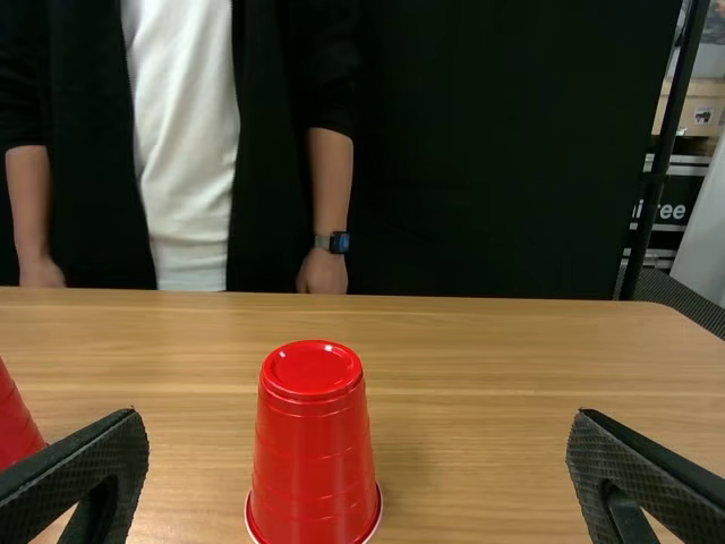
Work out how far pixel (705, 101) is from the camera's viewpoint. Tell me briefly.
Depth: 85.0 inches.

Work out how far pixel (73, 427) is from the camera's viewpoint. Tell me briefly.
Depth: 14.8 inches.

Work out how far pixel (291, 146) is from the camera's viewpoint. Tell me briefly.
Depth: 25.9 inches.

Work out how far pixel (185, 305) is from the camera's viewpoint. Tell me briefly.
Depth: 23.9 inches.

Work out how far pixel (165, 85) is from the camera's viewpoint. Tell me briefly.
Depth: 23.5 inches.

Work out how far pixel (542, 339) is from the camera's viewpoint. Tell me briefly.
Depth: 21.5 inches.

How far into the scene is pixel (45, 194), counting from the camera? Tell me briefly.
About 26.9 inches from the camera.

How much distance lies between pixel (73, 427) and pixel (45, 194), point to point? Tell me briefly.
Looks like 18.5 inches.

